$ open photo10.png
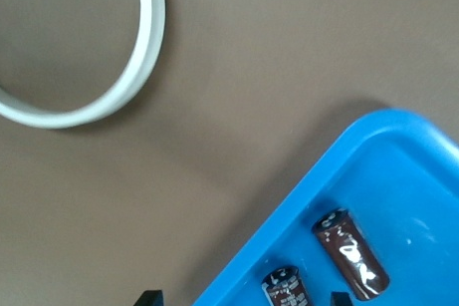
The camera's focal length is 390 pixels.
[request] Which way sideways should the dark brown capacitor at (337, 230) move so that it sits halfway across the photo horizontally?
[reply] left
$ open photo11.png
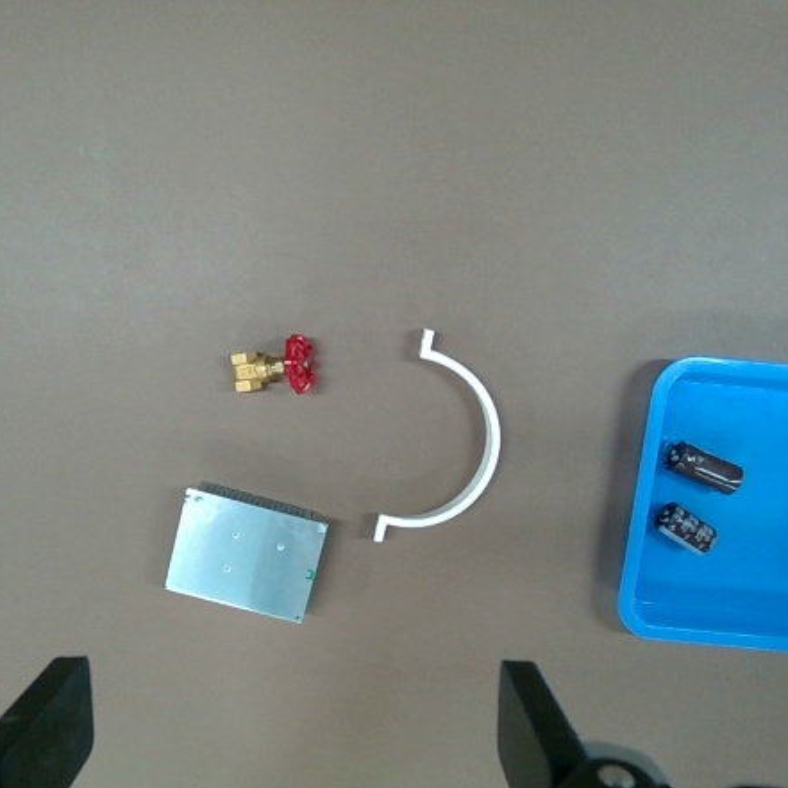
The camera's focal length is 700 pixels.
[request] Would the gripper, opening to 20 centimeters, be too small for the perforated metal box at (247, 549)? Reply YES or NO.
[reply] NO
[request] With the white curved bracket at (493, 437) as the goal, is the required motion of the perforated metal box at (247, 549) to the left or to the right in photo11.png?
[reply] right
